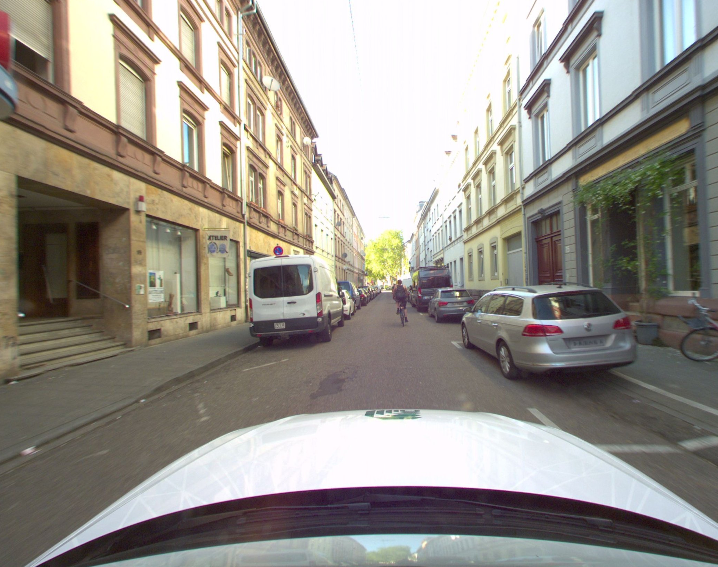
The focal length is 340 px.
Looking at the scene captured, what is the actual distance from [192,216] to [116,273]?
3.27m

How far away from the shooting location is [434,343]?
876cm

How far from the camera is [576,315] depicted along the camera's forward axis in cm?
456

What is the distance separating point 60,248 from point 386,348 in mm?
8671

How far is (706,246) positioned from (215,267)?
14.7 metres

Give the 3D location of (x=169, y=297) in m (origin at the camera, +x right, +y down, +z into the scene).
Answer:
(-5.95, 0.42, 11.28)

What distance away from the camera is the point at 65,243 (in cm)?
936

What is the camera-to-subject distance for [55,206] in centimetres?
890

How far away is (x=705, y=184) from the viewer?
5.36m

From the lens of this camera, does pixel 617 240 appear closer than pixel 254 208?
Yes

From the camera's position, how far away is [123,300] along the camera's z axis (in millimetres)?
8692

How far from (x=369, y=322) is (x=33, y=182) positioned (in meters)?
10.6

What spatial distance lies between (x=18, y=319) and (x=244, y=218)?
946 cm

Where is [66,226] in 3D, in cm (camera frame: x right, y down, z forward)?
(-715, -138, 897)

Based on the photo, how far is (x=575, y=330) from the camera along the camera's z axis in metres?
4.46

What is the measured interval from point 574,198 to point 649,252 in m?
2.53

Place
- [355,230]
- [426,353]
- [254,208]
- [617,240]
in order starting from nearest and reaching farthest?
[426,353] → [617,240] → [254,208] → [355,230]

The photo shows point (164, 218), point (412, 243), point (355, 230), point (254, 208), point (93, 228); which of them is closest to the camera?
point (93, 228)

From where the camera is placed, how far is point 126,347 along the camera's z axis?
8.67 m

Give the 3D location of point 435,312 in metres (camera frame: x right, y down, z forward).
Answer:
(3.35, 1.26, 14.24)

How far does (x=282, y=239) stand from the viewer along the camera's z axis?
20.2m

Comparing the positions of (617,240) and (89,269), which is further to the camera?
(89,269)

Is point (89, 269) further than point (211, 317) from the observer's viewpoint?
No
